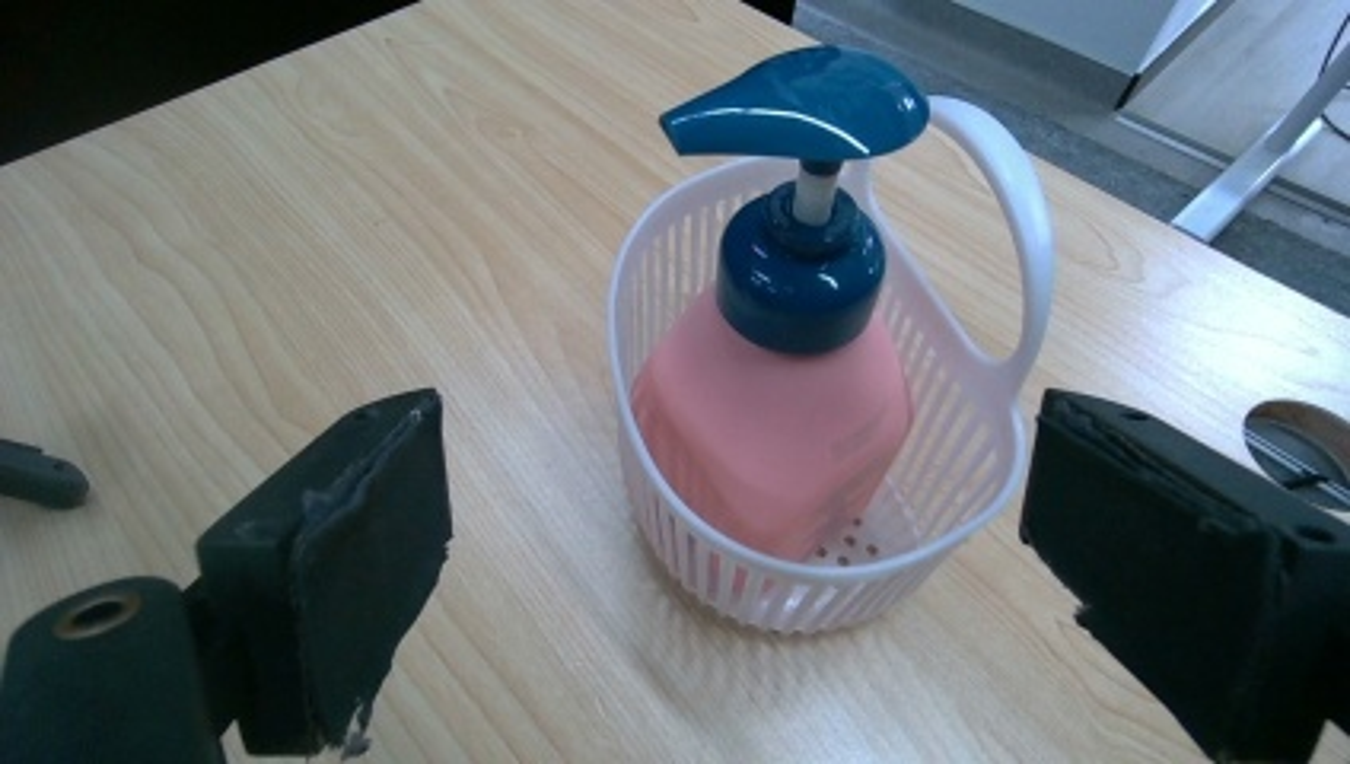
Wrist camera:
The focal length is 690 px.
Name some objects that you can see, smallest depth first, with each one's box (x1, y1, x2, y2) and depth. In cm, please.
pink soap dispenser bottle: [630, 48, 930, 560]; 16.5 cm
white plastic basket: [608, 99, 1054, 633]; 19.4 cm

